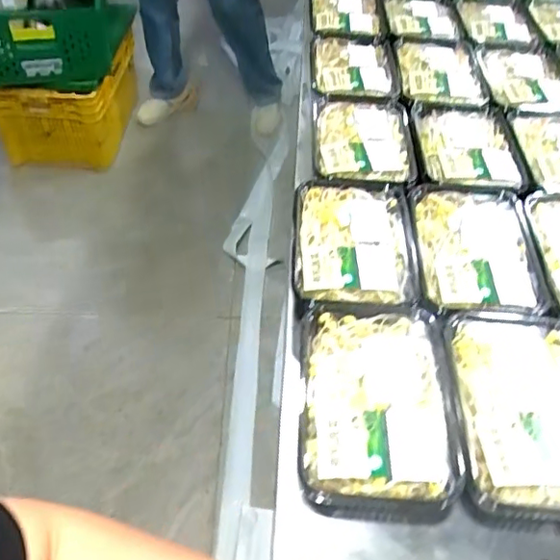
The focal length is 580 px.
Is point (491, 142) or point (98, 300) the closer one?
point (491, 142)

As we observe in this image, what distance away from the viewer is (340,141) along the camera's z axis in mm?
700

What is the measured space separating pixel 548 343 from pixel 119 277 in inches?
53.14

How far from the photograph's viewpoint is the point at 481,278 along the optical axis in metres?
0.560

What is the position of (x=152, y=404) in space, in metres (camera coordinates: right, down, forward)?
(-0.303, 0.296, 1.381)

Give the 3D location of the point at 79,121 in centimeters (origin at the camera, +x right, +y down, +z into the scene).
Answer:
(-62.5, -49.3, 180.9)

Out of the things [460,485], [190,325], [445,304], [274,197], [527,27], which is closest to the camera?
[460,485]

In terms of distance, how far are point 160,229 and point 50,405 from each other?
2.028ft

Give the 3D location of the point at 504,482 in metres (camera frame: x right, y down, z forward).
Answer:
(0.165, 0.149, 0.427)

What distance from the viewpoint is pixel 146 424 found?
4.467 ft

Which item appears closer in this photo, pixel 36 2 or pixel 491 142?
pixel 491 142

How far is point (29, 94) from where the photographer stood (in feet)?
5.543

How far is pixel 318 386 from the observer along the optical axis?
1.583 feet

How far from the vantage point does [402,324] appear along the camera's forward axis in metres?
0.525

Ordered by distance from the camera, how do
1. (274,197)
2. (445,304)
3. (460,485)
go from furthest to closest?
(274,197), (445,304), (460,485)

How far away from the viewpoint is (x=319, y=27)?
2.915 feet

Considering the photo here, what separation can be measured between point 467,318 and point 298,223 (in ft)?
0.638

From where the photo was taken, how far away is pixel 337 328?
519 millimetres

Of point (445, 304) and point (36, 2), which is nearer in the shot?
point (445, 304)

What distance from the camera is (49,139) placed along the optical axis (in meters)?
1.904

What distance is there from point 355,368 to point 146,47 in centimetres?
175.6

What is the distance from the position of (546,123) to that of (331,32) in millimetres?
347

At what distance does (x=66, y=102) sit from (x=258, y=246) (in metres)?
0.694
